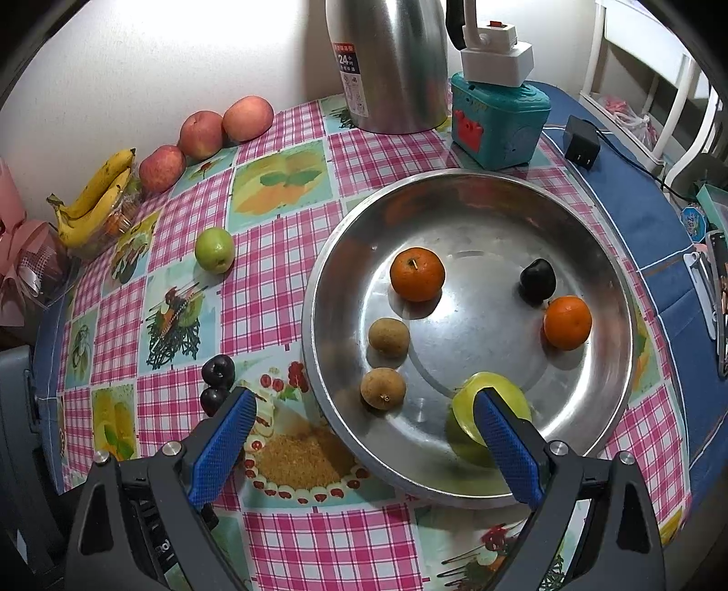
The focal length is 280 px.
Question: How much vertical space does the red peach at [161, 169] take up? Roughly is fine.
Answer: 6 centimetres.

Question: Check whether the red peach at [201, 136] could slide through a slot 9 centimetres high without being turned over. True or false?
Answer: True.

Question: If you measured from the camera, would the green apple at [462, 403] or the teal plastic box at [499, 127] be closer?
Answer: The green apple.

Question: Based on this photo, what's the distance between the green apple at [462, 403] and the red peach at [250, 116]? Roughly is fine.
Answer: 40 centimetres.

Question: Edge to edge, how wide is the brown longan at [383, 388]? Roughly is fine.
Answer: 3 centimetres.

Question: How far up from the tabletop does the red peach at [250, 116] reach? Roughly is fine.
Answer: 6 centimetres.

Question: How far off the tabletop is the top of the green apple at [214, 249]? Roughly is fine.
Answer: 3 centimetres.

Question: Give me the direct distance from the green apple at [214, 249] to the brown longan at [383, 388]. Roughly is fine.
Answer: 18 centimetres.

